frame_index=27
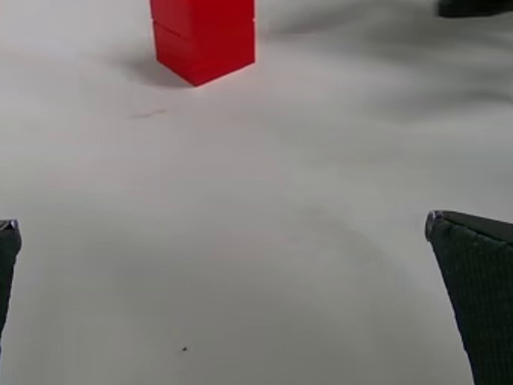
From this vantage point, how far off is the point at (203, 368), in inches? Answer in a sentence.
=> From where the picture was taken, the point at (203, 368) is about 5.2 inches away.
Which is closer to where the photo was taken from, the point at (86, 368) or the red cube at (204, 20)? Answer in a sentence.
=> Looking at the point at (86, 368) and the red cube at (204, 20), the camera sits closer to the point at (86, 368).
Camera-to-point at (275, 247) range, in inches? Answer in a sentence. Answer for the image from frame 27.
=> From where the picture was taken, the point at (275, 247) is about 6.4 inches away.
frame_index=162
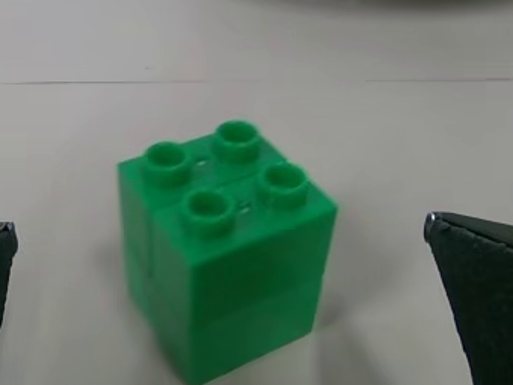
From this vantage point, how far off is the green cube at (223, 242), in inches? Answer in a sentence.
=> From the viewpoint of this photo, the green cube at (223, 242) is 4.3 inches away.
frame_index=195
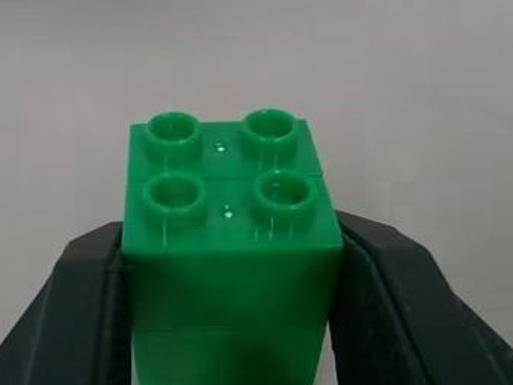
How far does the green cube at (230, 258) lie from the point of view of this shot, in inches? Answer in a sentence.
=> The estimated depth of the green cube at (230, 258) from the camera is 3.4 inches.
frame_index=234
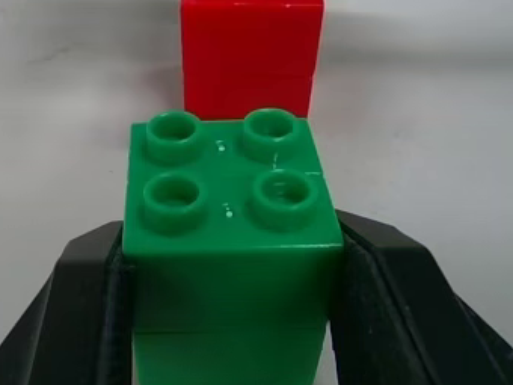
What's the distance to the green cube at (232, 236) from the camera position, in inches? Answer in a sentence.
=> From the lens, the green cube at (232, 236) is about 3.3 inches away.
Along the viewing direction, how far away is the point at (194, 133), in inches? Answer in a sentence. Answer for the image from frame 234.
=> The scene depth at the point at (194, 133) is 3.8 inches.
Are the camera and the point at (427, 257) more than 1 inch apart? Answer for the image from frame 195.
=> Yes.
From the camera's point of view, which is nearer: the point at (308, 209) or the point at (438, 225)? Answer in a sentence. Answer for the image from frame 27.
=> Comparing the point at (308, 209) and the point at (438, 225), the smaller distance from the camera belongs to the point at (438, 225).
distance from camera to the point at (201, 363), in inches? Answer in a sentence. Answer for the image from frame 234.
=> The scene depth at the point at (201, 363) is 3.9 inches.
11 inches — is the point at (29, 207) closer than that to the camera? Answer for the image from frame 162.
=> Yes.
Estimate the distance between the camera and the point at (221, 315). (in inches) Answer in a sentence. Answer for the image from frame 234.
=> The point at (221, 315) sits 3.5 inches from the camera.
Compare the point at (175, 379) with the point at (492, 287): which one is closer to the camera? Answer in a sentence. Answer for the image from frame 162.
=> Between the point at (175, 379) and the point at (492, 287), the one more in the foreground is the point at (492, 287).
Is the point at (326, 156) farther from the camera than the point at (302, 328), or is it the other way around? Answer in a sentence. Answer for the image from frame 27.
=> Seen from the camera, of the point at (326, 156) and the point at (302, 328) the further one is the point at (326, 156).
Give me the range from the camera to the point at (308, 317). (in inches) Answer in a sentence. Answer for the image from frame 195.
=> Looking through the camera, the point at (308, 317) is about 3.8 inches away.
